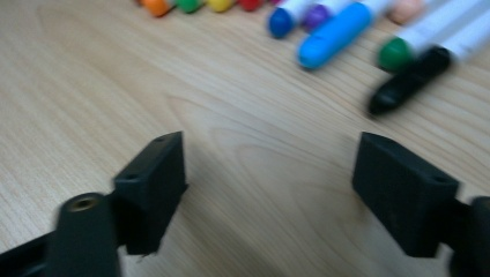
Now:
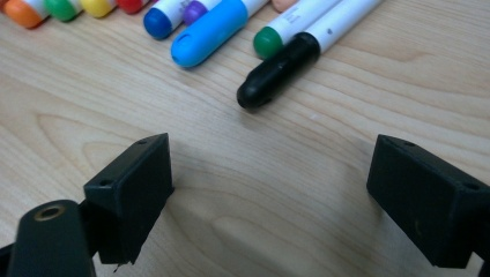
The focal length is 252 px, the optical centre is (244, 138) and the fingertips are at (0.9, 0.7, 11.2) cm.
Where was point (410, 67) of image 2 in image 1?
out of view
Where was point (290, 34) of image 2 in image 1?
[424, 47]
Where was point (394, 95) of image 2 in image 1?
out of view
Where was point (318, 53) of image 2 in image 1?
[447, 70]
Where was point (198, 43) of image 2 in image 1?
[324, 46]
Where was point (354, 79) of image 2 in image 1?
[481, 99]
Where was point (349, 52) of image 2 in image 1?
[478, 72]
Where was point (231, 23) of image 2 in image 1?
[354, 31]
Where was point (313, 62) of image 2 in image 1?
[439, 79]
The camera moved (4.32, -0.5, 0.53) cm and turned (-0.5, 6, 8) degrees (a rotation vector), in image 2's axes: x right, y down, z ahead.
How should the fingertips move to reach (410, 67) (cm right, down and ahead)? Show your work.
Same point in image 1: out of view, so can't triangulate
Depth ≈ 13.0 cm
Right of the camera = (x − centre x) × depth ÷ focal length = (410 − 244) × 13.0 ÷ 252 = 8.6 cm
Down from the camera = (y − centre y) × depth ÷ focal length = (67 − 138) × 13.0 ÷ 252 = -3.7 cm
Offset = (right, down, depth) − fingertips = (8.6, -3.7, 13.0) − (0.9, 0.7, 11.2) = (7.7, -4.4, 1.8) cm
If I closed now, would that point be between the fingertips? no
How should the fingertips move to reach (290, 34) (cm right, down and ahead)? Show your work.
Same point in image 1: (424, 47)
Lens distortion: small
Without the rotation = (424, 47) rotated by (0.5, -6, -8) degrees = (374, 29)
Parallax in x = 374 − 290 = 84 px
Pixels from centre = 374 − 244 = 130 px
Depth = (focal length × move right − pixels from centre × move ahead) ÷ parallax = (252 × 4.32 − 130 × 0.53) ÷ 84 = (1088.64 − 68.9) ÷ 84 = 1019.74 ÷ 84 = 12.1 cm
Right of the camera = (x − centre x) × depth ÷ focal length = (290 − 244) × 12.1 ÷ 252 = 2.2 cm
Down from the camera = (y − centre y) × depth ÷ focal length = (34 − 138) × 12.1 ÷ 252 = -5.0 cm
Offset = (right, down, depth) − fingertips = (2.2, -5.0, 12.1) − (0.9, 0.7, 11.2) = (1.3, -5.7, 0.9) cm
If I closed now, would that point be between the fingertips? no
